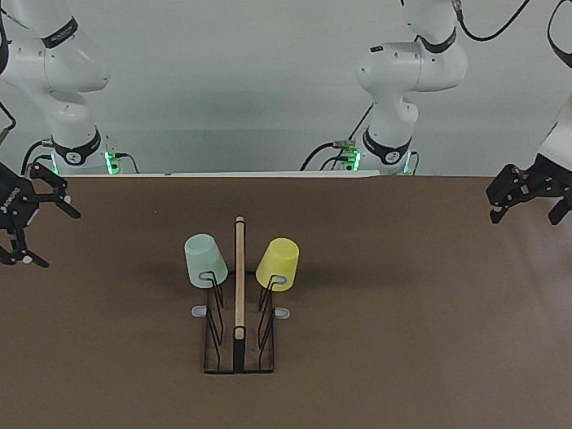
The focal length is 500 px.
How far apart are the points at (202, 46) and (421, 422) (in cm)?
131.4
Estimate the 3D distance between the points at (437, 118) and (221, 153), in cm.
83.8
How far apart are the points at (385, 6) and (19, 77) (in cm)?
109.3
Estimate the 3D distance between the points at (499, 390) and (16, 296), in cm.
95.9
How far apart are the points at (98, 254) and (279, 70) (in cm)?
98.9
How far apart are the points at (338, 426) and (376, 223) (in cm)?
50.1
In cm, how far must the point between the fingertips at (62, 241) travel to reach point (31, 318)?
30.0
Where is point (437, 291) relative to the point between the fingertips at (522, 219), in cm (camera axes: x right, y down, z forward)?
-1.7, 12.0, 28.5
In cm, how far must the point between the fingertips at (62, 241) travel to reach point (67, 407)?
31.7
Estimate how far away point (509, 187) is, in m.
0.692
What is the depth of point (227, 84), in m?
1.745
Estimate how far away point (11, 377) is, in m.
0.926
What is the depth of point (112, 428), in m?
0.877
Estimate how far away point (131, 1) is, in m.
1.497
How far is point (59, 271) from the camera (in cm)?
107.2
